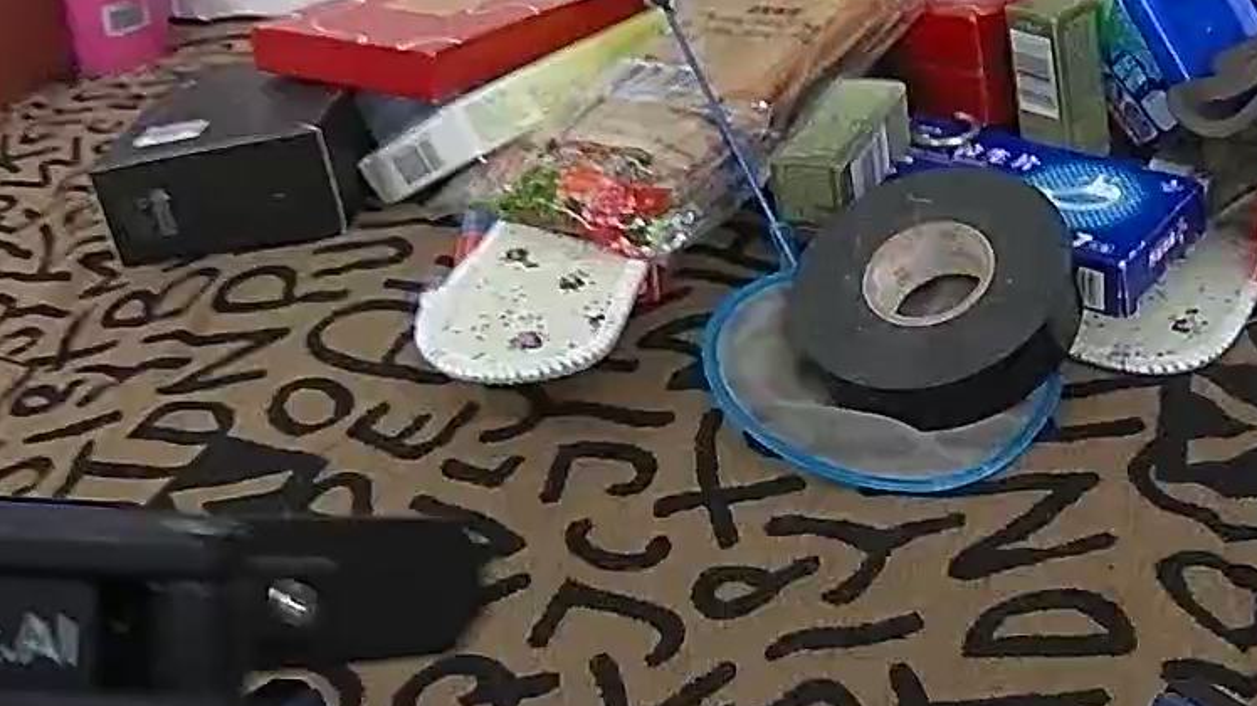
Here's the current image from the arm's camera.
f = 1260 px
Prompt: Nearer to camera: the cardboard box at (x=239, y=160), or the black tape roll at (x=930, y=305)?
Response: The black tape roll

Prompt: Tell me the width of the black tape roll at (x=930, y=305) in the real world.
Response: 0.076 meters

